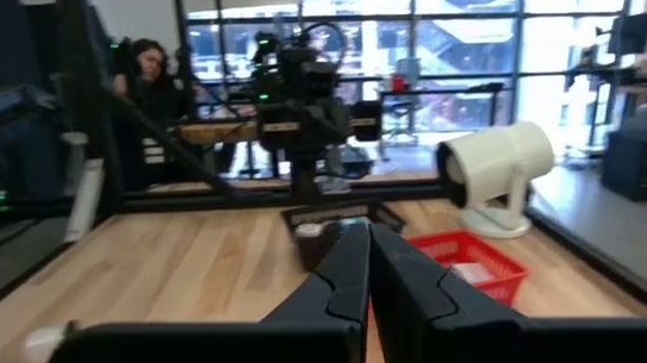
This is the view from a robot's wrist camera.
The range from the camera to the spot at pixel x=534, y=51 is 404.9 centimeters.
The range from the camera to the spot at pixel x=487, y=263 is 42.8 centimeters.
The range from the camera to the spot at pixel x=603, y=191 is 298.6 centimeters.
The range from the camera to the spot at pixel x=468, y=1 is 390.3 centimeters.
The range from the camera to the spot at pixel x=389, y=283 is 8.0 centimeters.
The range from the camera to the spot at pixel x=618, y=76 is 319.1 centimeters.
